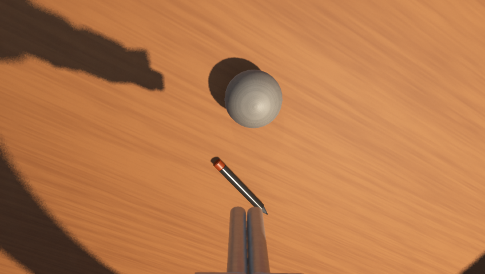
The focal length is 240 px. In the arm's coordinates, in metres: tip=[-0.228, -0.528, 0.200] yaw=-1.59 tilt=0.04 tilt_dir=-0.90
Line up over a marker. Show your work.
Marker: pixel (238, 185)
Going straight down, the gripper lands at: (238, 120)
Error right in the picture ≈ 0.002 m
Error up in the picture ≈ -0.079 m
Picture right, in the arm's axes = (cos(yaw), sin(yaw)) = (cos(-1.59), sin(-1.59)) = (-0.019, -1.000)
Picture up, in the arm's axes = (-sin(yaw), cos(yaw)) = (1.000, -0.019)
Move = error right × picture right + error up × picture up = 0.002 × (-0.019, -1.000) + (-0.079) × (1.000, -0.019) = (-0.079, 0.000) m
New position = tip + move = (-0.228, -0.528) + (-0.079, 0.000) = (-0.307, -0.528) m
Distance to move = √((-0.079)² + 0.000²) = 0.079 m
Lined up already (within 0.02 m)? 0.079 ≥ 0.02, so no
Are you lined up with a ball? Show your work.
Ball: pixel (253, 99)
Going straight down, the gripper lands at: (238, 120)
Error right in the picture ≈ 0.010 m
Error up in the picture ≈ 0.038 m
Picture right, in the arm's axes = (cos(yaw), sin(yaw)) = (cos(-1.59), sin(-1.59)) = (-0.019, -1.000)
Picture up, in the arm's axes = (-sin(yaw), cos(yaw)) = (1.000, -0.019)
Move = error right × picture right + error up × picture up = 0.010 × (-0.019, -1.000) + 0.038 × (1.000, -0.019) = (0.038, -0.011) m
New position = tip + move = (-0.228, -0.528) + (0.038, -0.011) = (-0.190, -0.539) m
Distance to move = √(0.038² + (-0.011)²) = 0.040 m
Lined up (within 0.02 m)? 0.040 ≥ 0.02, so no
